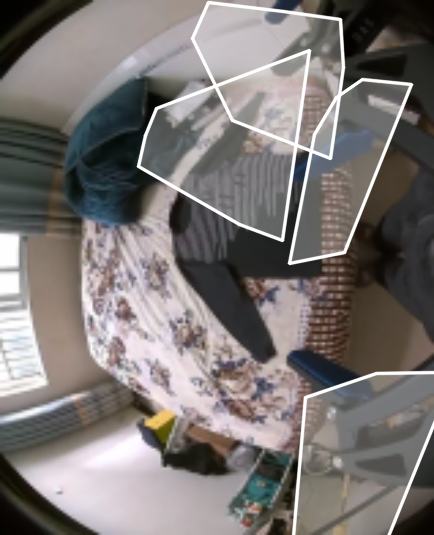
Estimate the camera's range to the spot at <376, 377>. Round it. approximately 85 centimeters
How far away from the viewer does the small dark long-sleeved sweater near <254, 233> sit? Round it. approximately 72 centimeters
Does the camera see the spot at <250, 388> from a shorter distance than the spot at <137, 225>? yep
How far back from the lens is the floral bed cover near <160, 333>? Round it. approximately 92 centimeters
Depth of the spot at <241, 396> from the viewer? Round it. approximately 74 centimeters
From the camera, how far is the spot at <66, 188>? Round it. approximately 90 centimeters
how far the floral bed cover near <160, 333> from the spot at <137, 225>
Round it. approximately 57 centimeters
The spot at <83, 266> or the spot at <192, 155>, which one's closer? the spot at <192, 155>
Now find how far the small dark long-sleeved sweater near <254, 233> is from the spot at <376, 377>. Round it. approximately 115 centimeters
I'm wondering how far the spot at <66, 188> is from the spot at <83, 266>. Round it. approximately 61 centimeters
